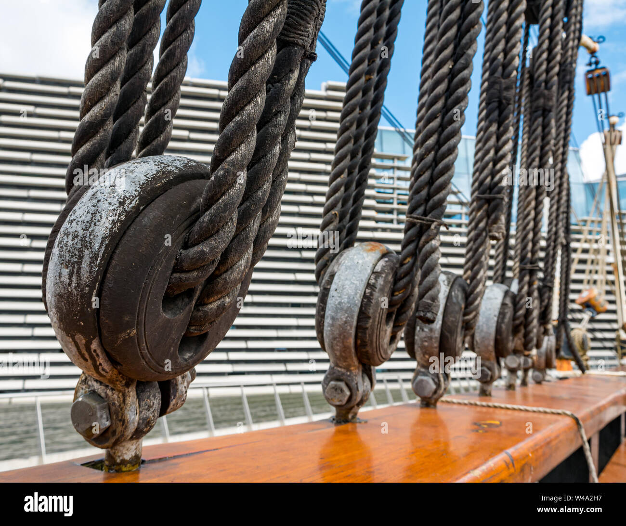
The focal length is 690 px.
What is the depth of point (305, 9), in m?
0.65
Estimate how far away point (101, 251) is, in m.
0.56
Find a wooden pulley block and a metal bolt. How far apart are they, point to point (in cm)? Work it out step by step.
Wooden pulley block: pixel (131, 273), depth ~ 56.0 cm
Metal bolt: pixel (90, 415), depth ~ 59.8 cm
Offset in the image plane ~ 13.2 cm
Depth offset = 59.8 - 56.0 = 3.8 cm
Straight-line distance = sqrt(offset in the image plane**2 + depth offset**2) = sqrt(13.2**2 + 3.8**2) = 13.7 cm
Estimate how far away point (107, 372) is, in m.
0.58
